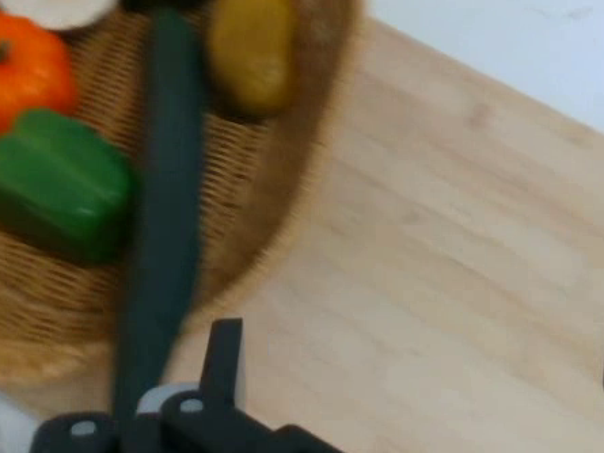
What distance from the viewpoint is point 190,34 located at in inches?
20.92

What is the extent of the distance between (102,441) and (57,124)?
14.28 inches

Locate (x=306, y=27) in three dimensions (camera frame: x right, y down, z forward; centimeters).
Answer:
(0.3, -13.3, 55.2)

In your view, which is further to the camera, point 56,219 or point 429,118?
point 429,118

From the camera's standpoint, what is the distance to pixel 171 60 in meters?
0.503

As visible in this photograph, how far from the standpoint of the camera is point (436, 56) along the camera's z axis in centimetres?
59.0

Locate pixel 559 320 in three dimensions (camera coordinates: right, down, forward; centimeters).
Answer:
(15.6, 5.7, 50.2)

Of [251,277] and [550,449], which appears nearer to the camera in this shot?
[251,277]

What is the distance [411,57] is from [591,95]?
0.429 ft

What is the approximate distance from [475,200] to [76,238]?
25.3 cm

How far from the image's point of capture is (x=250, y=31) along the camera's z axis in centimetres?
51.5

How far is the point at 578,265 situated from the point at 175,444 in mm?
436

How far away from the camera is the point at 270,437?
12.0 cm

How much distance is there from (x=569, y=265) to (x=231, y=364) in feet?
1.337

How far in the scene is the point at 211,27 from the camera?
0.521m

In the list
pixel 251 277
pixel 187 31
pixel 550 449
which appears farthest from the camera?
pixel 187 31

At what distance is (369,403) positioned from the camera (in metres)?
0.467

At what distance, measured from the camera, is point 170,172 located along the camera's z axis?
435 millimetres

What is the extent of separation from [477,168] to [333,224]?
0.107 m

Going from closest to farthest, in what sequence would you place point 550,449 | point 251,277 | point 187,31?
point 251,277, point 550,449, point 187,31

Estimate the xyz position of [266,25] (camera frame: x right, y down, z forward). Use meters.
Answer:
(-0.022, -0.126, 0.518)

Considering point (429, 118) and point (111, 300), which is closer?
point (111, 300)

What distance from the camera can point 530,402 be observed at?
1.561ft
